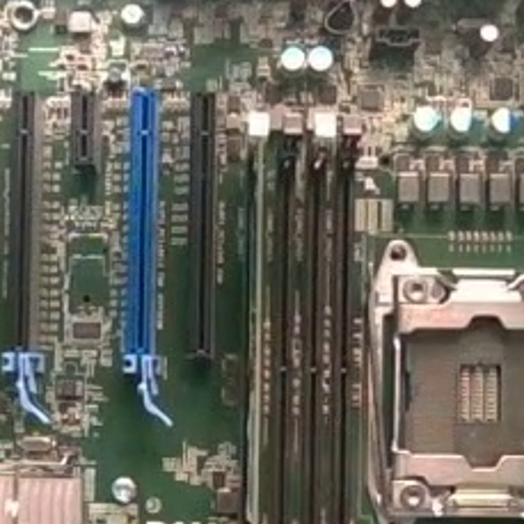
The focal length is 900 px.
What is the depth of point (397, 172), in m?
0.312
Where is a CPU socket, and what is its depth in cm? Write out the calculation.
Position in the image: (481, 383)
Edges: (481, 517), (484, 270)
Span in pixels = √((484 - 481)² + (517 - 270)²) = 247 px
Real span ≈ 8.4 cm
Depth = focal length × real span / span in pixels = 900 × 8.4 / 247 = 30.6 cm
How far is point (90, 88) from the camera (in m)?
0.317
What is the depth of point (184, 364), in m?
0.314
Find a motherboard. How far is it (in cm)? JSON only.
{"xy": [298, 344], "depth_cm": 31.1}
